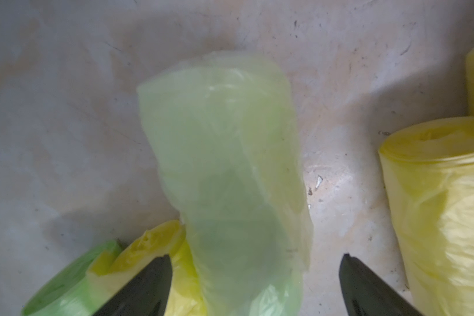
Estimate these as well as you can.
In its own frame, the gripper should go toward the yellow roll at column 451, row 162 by 8.7 cm to the right and 4.6 cm up.
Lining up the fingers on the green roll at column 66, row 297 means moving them 9.4 cm to the left and 1.9 cm down.
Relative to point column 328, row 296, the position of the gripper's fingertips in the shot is higher.
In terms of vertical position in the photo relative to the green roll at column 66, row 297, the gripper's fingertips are further up.
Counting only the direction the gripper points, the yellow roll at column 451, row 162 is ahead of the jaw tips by 1.2 cm.
